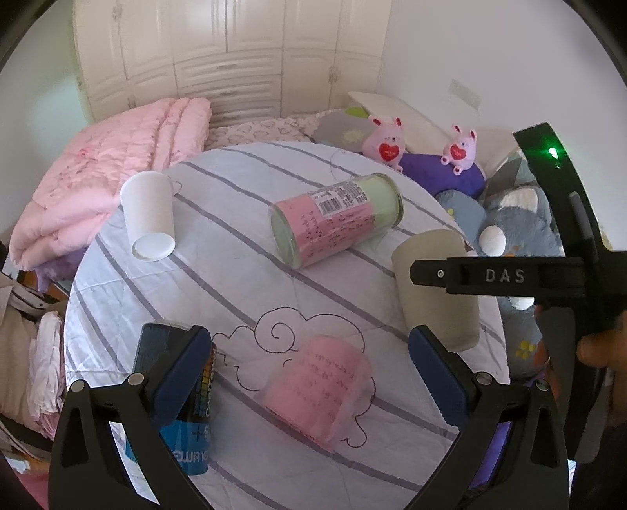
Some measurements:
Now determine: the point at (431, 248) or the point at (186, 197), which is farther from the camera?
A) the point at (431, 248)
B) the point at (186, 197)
B

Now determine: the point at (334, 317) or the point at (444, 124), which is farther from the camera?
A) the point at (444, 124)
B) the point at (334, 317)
A

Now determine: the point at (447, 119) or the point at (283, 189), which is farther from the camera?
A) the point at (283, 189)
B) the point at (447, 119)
B

